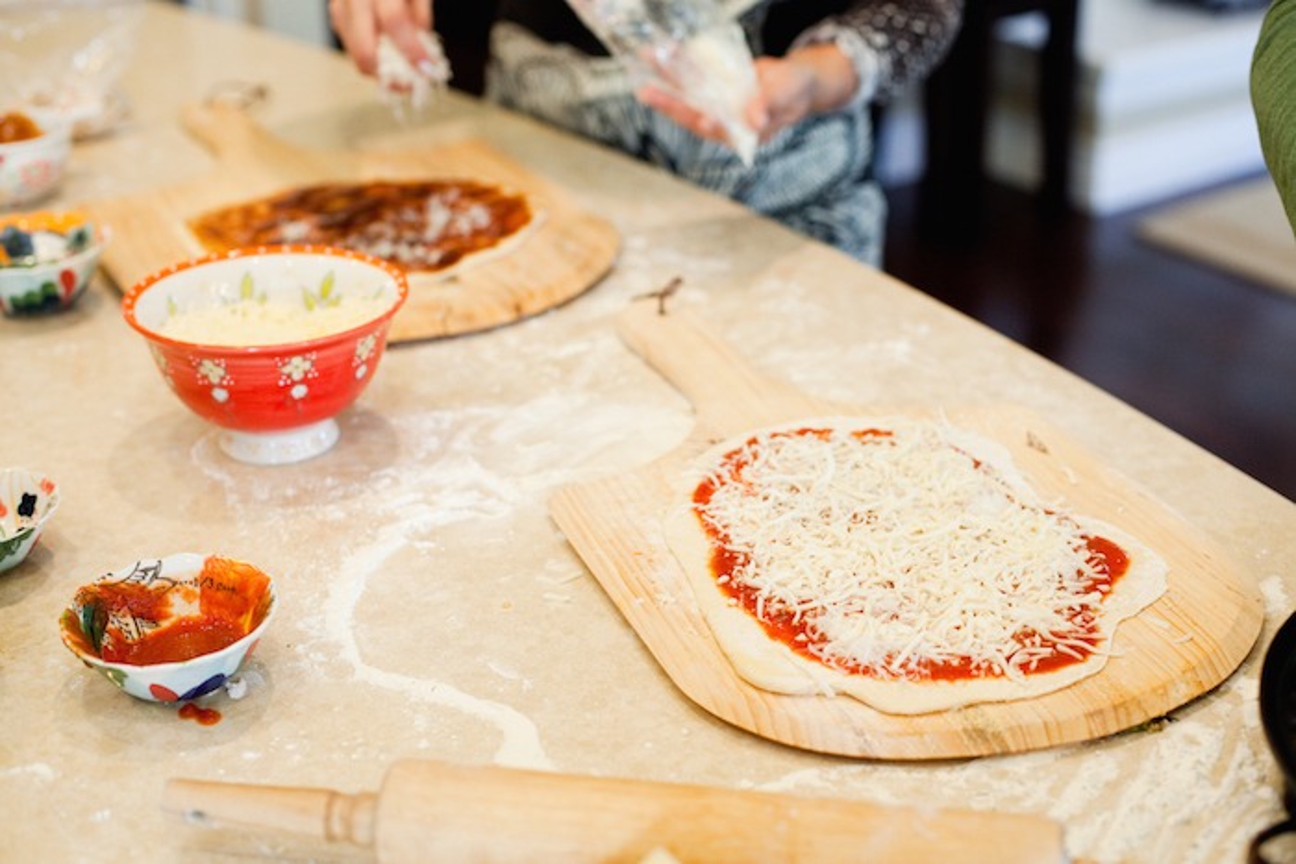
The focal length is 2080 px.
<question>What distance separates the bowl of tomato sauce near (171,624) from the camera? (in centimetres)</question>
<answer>~102.2 cm</answer>
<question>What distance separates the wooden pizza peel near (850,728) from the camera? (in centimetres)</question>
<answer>~97.1 cm</answer>
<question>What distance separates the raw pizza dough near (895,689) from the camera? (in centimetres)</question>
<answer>~98.6 cm</answer>
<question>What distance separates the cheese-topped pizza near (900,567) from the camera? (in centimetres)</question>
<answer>~105.7 cm</answer>
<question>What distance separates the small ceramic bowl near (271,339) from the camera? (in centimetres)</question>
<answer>~119.5 cm</answer>
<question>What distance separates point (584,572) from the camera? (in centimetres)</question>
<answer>~111.3 cm</answer>
